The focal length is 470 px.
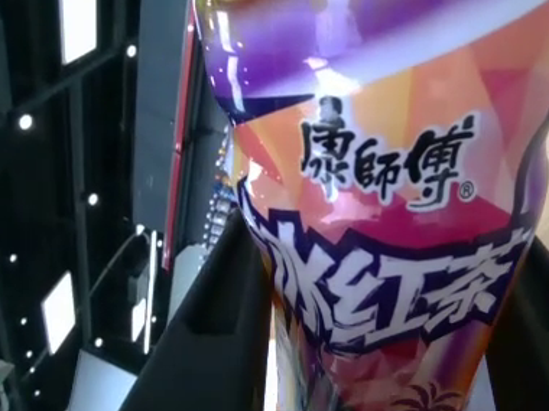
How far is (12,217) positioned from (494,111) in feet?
13.456

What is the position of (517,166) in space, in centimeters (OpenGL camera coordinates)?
(3.4, 0.6, -6.3)

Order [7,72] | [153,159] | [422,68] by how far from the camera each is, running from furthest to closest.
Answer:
[7,72] > [153,159] > [422,68]

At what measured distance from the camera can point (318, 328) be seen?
0.080m

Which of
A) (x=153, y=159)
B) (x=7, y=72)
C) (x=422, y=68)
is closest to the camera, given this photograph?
(x=422, y=68)

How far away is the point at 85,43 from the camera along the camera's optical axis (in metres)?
3.783

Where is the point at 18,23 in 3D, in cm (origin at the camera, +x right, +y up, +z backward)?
(-162.3, 116.7, -327.3)

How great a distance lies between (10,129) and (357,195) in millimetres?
3863

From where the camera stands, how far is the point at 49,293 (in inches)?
168.42

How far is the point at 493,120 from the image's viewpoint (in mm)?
59

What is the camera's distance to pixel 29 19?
333.0cm

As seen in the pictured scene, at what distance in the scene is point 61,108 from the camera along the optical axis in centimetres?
379.5

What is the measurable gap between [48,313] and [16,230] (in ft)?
3.069

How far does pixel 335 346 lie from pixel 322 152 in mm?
36

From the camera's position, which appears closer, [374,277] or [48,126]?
[374,277]

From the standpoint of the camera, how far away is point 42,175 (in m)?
3.822

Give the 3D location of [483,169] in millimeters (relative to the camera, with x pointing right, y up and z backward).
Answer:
(29, 5, -62)

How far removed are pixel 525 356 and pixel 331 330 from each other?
33 mm

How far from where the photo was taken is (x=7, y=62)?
3.304 metres

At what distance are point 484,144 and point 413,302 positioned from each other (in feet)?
0.089

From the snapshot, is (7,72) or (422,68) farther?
(7,72)

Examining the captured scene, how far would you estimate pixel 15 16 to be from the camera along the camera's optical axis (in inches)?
127.52

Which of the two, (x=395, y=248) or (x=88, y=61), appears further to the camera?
(x=88, y=61)
